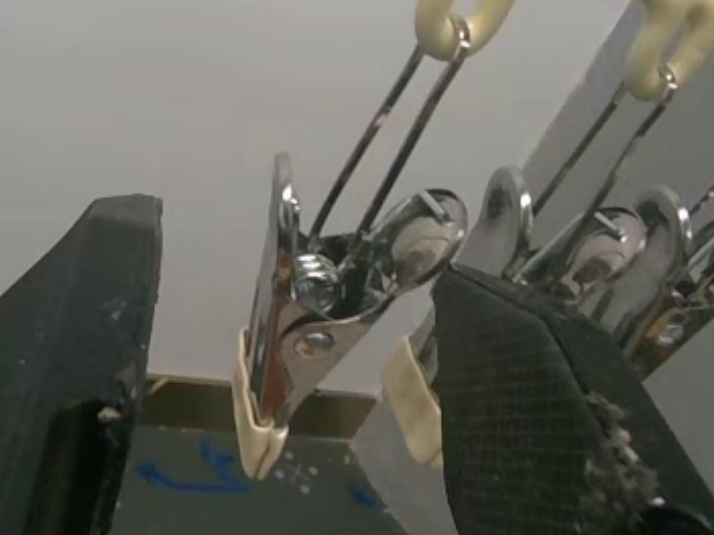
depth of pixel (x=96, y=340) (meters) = 0.067
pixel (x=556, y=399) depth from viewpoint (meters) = 0.078
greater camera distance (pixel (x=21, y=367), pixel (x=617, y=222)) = pixel (x=617, y=222)
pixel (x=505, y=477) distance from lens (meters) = 0.084
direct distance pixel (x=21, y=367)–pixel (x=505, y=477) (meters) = 0.048
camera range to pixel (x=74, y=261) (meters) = 0.075
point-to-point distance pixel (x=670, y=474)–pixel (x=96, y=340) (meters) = 0.048
